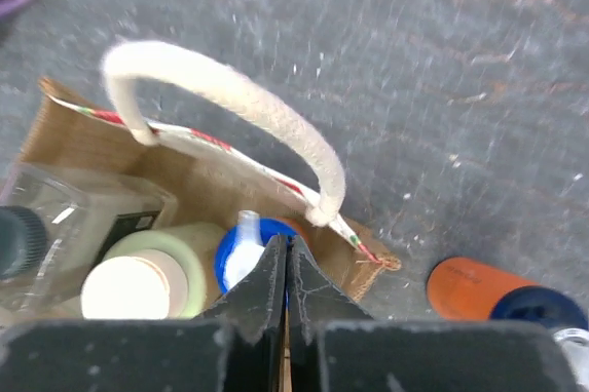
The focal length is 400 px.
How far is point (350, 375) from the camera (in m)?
0.032
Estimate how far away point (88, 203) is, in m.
0.212
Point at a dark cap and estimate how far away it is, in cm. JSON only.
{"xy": [5, 242], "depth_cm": 18.7}
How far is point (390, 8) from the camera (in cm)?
35.8
